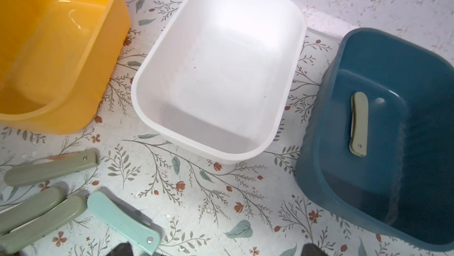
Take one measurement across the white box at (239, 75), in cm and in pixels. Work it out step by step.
Actual size ≈ 16.6 cm
Edge pixels: (151, 49), (289, 91)
Size in the image = √((289 - 151)² + (91 - 49)²) = 144 px
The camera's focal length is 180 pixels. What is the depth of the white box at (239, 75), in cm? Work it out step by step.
Distance = focal length × actual size / size in the image = 180 × 16.6 / 144 = 20.8 cm
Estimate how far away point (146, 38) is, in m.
0.296
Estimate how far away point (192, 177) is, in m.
0.232
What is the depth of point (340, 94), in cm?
28.5
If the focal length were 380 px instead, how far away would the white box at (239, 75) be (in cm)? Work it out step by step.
Distance = focal length × actual size / size in the image = 380 × 16.6 / 144 = 43.8 cm
